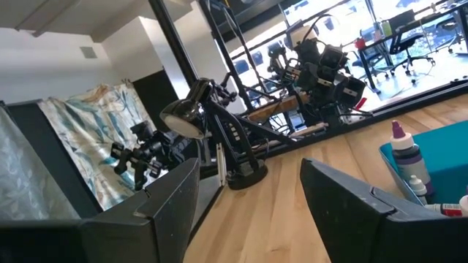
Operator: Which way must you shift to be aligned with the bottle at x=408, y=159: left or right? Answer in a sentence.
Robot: Relative to the gripper, the bottle at x=408, y=159 is on the right.
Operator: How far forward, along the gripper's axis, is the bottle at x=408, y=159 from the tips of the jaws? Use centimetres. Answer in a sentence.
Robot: The axial distance from the jaws to the bottle at x=408, y=159 is 20.6cm.
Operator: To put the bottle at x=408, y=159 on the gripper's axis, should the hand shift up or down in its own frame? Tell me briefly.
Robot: You'd move down.
